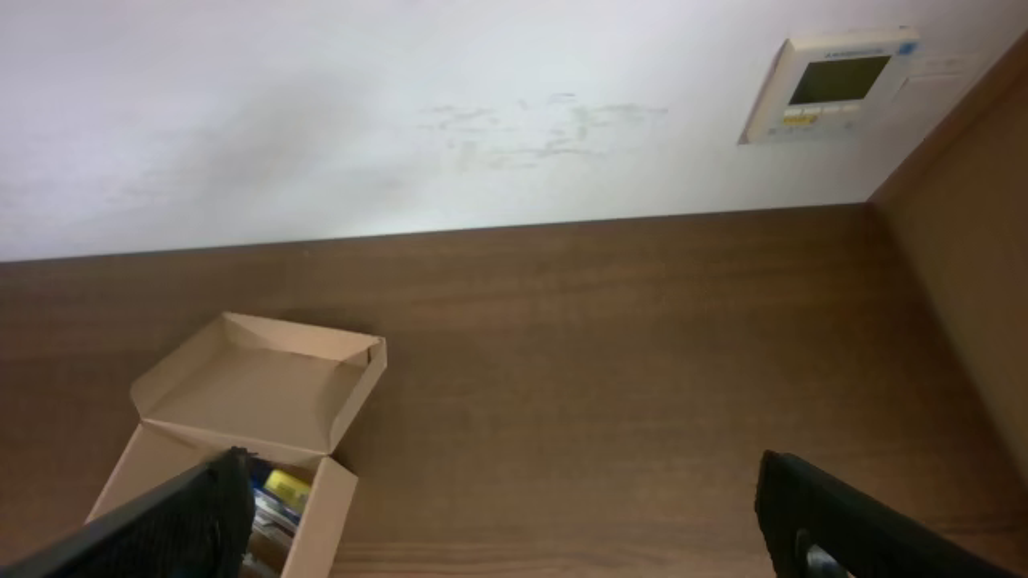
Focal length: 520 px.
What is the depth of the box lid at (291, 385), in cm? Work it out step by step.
Real size ~ 21.1 cm
Endpoints: (158, 364), (366, 397)
Size in pixels = sqrt((366 - 158)**2 + (397 - 364)**2) = 211 px
Depth = focal length * real size / size in pixels = 520 * 21.1 / 211 = 52.0 cm
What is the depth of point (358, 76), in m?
0.50
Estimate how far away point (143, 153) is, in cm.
56.5
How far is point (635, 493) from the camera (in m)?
0.54
